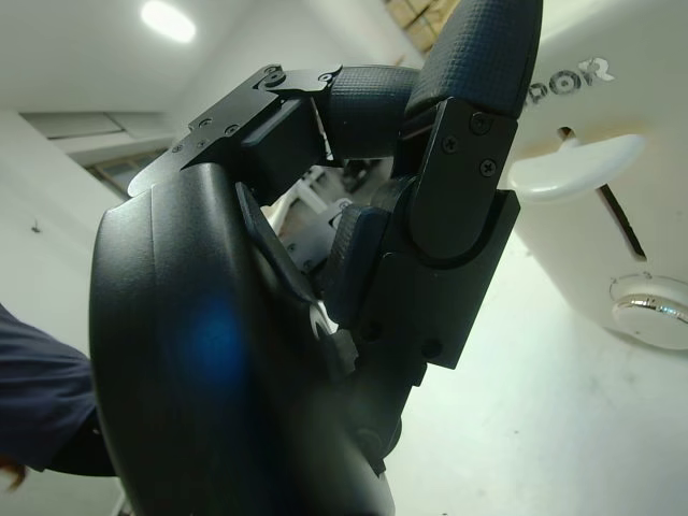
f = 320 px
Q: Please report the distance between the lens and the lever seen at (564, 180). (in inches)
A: Approx. 3.6in.
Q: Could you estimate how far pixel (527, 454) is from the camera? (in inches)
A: Approx. 6.5in.
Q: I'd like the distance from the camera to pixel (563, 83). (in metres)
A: Approx. 0.088m.
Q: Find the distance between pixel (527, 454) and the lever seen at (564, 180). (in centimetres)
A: Approx. 15.2cm.
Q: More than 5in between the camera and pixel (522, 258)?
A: Yes.
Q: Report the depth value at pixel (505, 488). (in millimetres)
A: Approx. 162mm.
